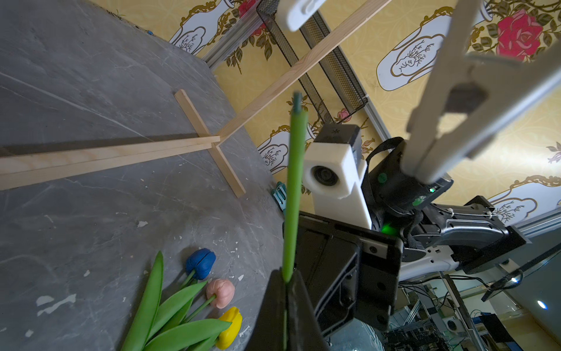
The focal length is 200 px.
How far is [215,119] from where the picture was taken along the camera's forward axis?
1.872 ft

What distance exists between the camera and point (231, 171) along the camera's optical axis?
1.528ft

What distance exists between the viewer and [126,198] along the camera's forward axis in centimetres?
26.0

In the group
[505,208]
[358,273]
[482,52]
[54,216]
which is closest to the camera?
[358,273]

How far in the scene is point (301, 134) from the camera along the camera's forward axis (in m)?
0.061

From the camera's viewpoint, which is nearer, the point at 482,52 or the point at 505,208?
the point at 482,52

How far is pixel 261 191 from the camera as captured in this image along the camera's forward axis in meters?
0.594

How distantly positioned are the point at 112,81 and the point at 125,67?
60 mm

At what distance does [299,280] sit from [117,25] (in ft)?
1.913

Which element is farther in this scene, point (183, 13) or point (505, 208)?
point (505, 208)

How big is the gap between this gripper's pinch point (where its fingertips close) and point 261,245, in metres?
0.386

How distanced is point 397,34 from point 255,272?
0.770 m

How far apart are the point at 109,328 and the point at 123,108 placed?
29.2cm

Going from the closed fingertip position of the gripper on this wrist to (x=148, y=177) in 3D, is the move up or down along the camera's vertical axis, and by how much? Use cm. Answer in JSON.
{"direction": "up", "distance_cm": 3.9}

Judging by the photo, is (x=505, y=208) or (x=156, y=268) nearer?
(x=156, y=268)

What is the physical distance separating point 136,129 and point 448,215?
1.668ft

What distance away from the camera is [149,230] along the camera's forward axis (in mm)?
266

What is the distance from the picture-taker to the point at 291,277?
8.2cm

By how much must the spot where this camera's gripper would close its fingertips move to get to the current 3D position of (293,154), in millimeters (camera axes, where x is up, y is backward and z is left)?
(55, 31, -4)

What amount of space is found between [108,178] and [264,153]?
0.571 m

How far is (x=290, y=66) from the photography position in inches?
28.24

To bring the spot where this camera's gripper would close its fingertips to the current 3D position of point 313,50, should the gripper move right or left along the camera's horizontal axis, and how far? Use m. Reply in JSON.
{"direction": "right", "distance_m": 0.060}

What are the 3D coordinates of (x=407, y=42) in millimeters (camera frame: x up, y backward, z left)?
(381, -622, -399)

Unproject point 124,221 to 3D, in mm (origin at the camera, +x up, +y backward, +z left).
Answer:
(-60, -246, 198)

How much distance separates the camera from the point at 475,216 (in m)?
0.321

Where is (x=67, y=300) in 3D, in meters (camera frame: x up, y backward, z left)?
(-0.111, -0.177, 0.194)

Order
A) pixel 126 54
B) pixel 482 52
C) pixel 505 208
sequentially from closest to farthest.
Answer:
pixel 126 54 < pixel 482 52 < pixel 505 208
